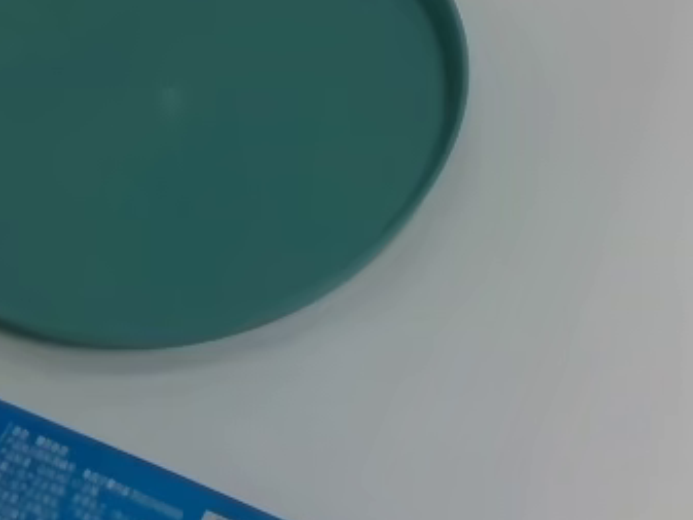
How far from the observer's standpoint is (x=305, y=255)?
0.436m

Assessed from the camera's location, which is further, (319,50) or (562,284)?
(319,50)

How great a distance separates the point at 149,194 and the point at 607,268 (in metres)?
0.165

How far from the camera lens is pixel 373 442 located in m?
0.401

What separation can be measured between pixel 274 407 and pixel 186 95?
135mm

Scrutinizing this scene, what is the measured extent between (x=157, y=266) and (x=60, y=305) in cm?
3.5

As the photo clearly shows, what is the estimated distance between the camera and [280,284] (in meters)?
0.430

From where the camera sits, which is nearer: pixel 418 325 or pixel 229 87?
pixel 418 325

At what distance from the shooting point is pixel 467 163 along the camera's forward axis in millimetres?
458

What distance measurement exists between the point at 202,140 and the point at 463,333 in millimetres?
124

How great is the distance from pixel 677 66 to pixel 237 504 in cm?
25.4

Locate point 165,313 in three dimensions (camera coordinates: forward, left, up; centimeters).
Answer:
(42.6, 6.1, -1.8)

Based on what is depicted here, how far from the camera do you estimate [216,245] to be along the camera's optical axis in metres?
0.440

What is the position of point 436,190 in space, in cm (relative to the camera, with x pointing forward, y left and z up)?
(45.2, -3.3, 2.5)

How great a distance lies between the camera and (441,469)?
395 mm

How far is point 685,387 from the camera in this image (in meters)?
0.407

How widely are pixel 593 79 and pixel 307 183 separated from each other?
11.9 centimetres

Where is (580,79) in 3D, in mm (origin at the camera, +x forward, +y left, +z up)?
(478, -90, 70)

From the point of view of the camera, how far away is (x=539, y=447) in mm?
398

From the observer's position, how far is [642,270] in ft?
1.415

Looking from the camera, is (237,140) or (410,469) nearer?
(410,469)
